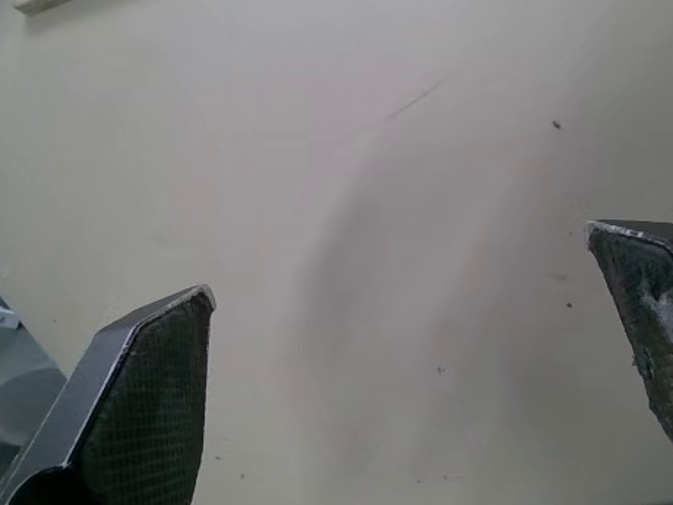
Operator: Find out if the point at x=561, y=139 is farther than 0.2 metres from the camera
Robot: No
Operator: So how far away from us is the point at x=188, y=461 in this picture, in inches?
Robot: The point at x=188, y=461 sits about 3.2 inches away.
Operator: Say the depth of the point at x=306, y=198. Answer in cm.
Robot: About 15.5 centimetres.
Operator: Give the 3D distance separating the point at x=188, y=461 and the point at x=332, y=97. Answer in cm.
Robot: roughly 10.7 centimetres
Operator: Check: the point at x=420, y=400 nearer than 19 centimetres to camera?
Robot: Yes
